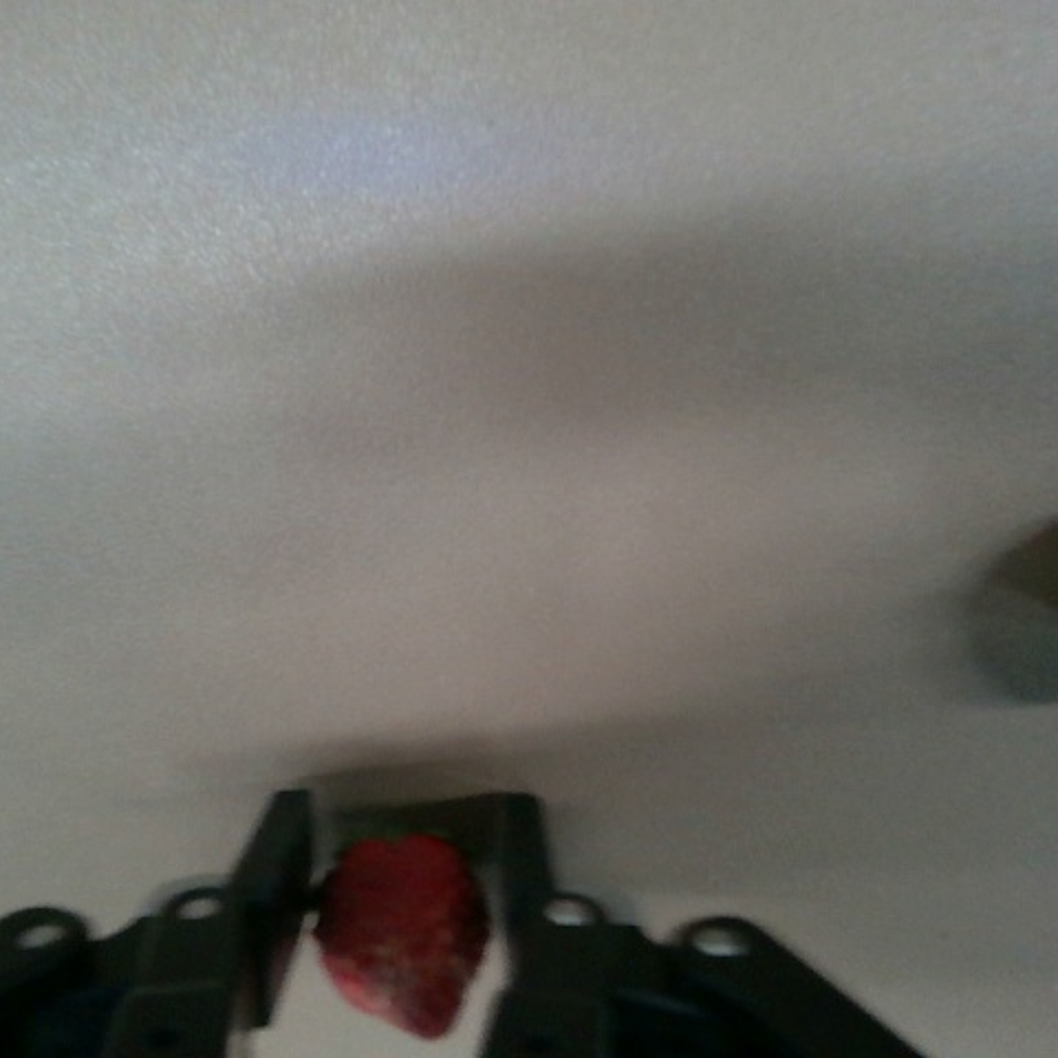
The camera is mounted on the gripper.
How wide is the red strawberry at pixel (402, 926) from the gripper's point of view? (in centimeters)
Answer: 2.8 centimeters.
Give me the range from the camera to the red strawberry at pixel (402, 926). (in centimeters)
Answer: 13.6 centimeters.
